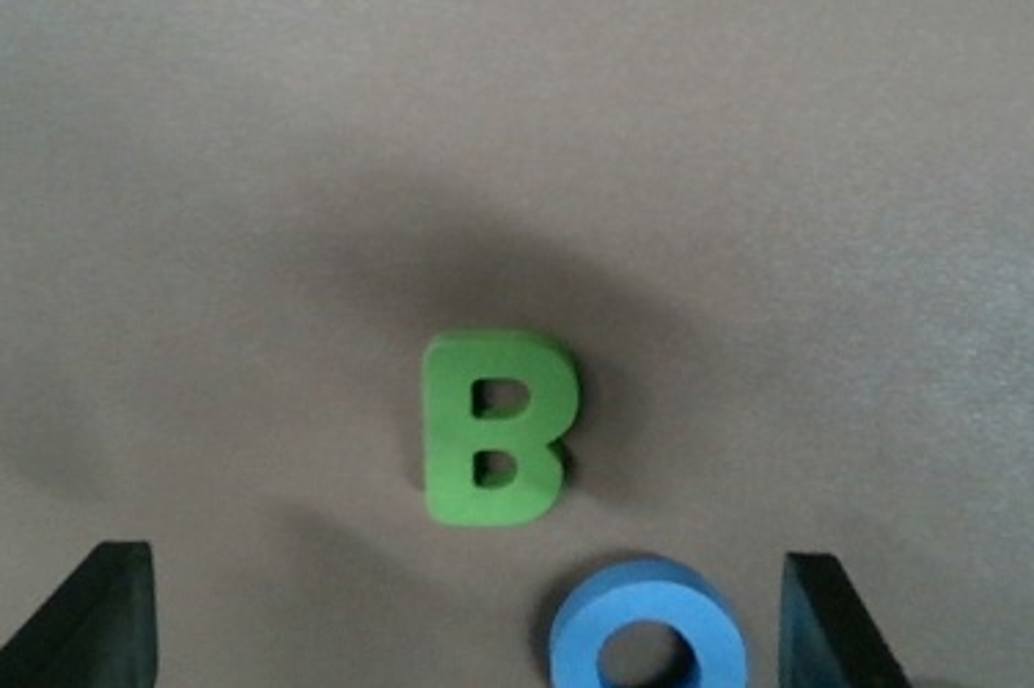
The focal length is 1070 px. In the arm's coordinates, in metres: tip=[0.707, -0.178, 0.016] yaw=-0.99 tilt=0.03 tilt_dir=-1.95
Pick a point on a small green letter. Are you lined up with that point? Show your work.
Small green letter: pixel (493, 469)
Where the gripper would land: (474, 547)
Offset right in the picture ≈ 0.004 m
Offset up in the picture ≈ 0.015 m
Picture right, in the arm's axes = (cos(yaw), sin(yaw)) = (cos(-0.99), sin(-0.99)) = (0.549, -0.836)
Picture up, in the arm's axes = (-sin(yaw), cos(yaw)) = (0.836, 0.549)
Move = offset right * picture right + offset up * picture up = 0.004 * (0.549, -0.836) + 0.015 * (0.836, 0.549) = (0.015, 0.005) m
Goal = tip + move = (0.707, -0.178) + (0.015, 0.005) = (0.722, -0.173) m
Distance to move = sqrt(0.015^2 + 0.005^2) = 0.016 m
Lined up (within 0.02 m)? 0.016 < 0.02, so yes
